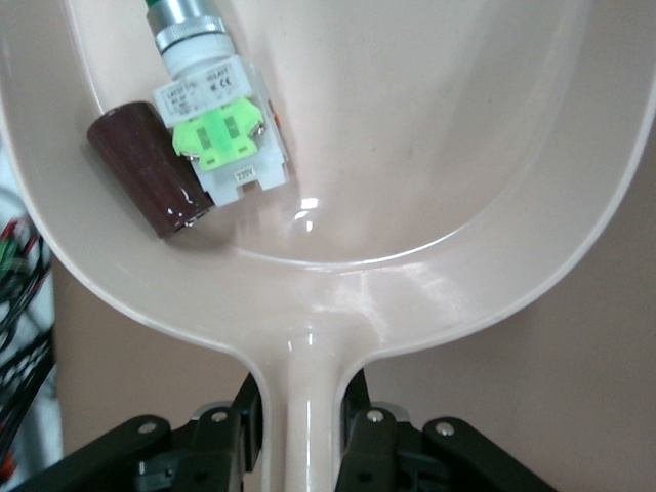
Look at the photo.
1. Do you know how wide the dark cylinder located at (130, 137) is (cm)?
approximately 2.4 centimeters
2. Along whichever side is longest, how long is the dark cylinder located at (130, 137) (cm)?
approximately 5.1 centimeters
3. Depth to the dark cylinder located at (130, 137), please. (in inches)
approximately 6.0 inches
